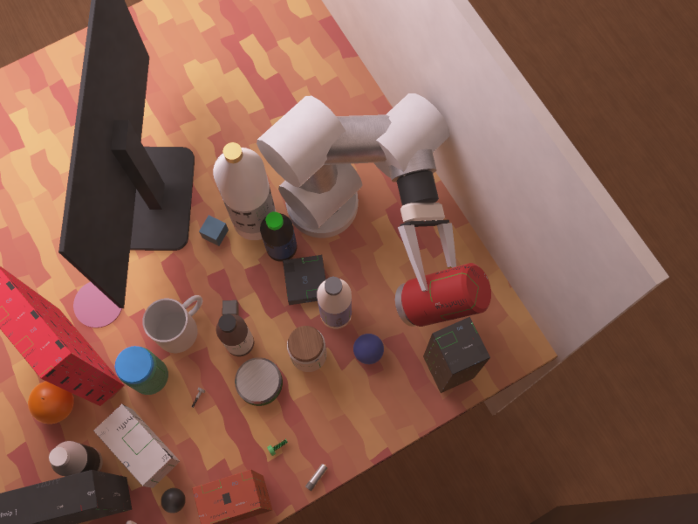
less depth (the box at (x=52, y=343) vs the bottle at (x=278, y=237)) ... The box
width of the jar at (x=306, y=348) ... 7 cm
